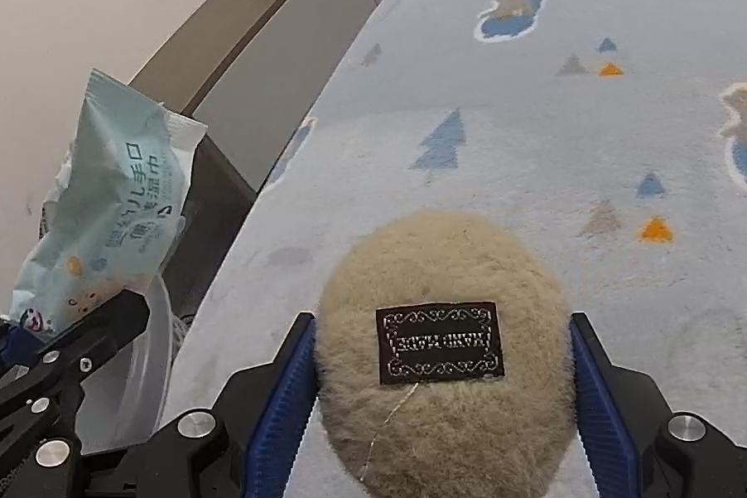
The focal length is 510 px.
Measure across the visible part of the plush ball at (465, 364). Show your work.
Physical size ≈ 5.5 cm
Edge pixels: (318, 372), (571, 359)
Size in the image = √((571 − 318)² + (372 − 359)²) = 253 px
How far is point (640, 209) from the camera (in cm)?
25.2
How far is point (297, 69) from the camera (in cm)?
86.6
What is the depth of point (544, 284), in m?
0.113
